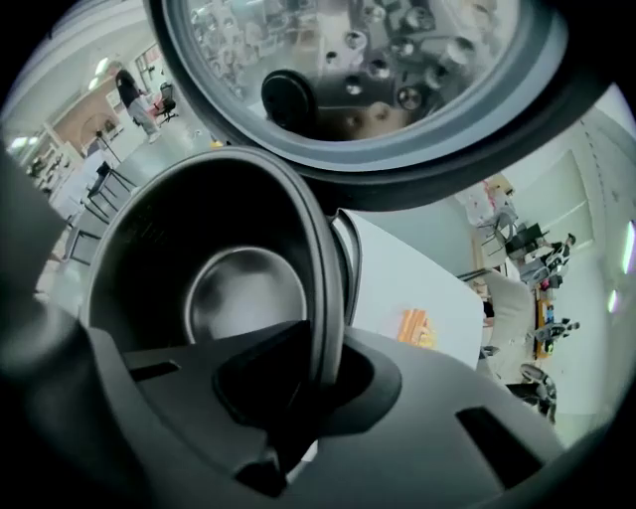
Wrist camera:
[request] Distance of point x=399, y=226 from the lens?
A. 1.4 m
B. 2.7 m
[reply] A.
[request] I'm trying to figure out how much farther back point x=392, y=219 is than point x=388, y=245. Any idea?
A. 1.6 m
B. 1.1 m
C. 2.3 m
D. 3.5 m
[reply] B.
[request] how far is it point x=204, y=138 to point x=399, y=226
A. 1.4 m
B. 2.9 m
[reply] B.
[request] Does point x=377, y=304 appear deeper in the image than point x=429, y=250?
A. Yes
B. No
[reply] B.
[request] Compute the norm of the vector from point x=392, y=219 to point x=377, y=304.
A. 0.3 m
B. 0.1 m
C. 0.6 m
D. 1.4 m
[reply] D.
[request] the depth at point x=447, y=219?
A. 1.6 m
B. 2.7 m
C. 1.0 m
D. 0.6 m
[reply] A.
